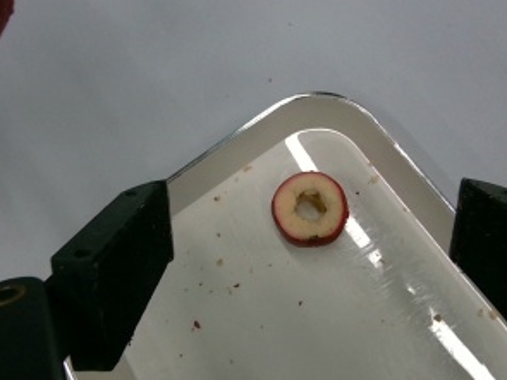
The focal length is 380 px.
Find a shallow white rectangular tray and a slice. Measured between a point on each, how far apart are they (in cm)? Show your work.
Shallow white rectangular tray: pixel (354, 308), depth ≈ 14.5 cm
Slice: pixel (310, 210), depth ≈ 14.8 cm
Offset across the image ≈ 4.2 cm
Depth offset = 14.8 − 14.5 = 0.3 cm
Straight-line distance = √(offset across the image² + depth offset²) = √(4.2² + 0.3²) = 4.2 cm
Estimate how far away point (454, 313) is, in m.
0.140
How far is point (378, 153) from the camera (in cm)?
15.4
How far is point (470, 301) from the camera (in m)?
0.141
